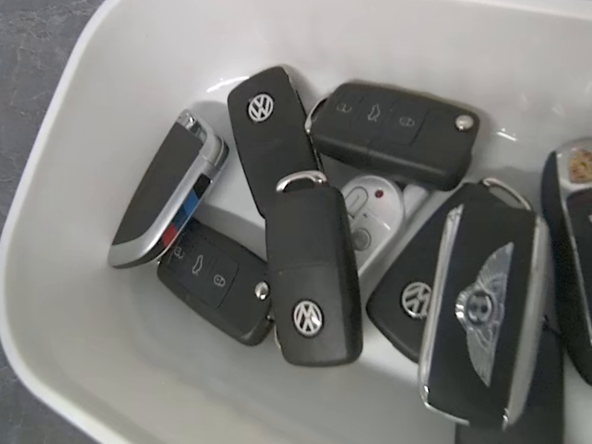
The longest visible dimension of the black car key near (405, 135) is seven centimetres.
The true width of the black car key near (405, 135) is three centimetres.
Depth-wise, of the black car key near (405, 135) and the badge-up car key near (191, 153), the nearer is the black car key.
